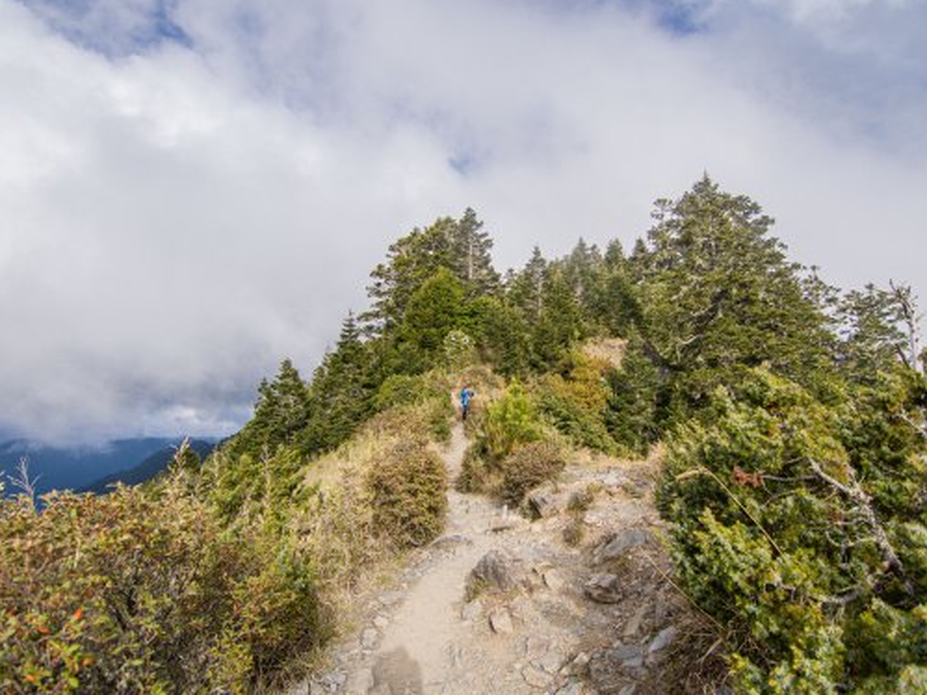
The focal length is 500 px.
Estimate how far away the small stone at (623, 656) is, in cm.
509.4
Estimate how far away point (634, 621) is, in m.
5.594
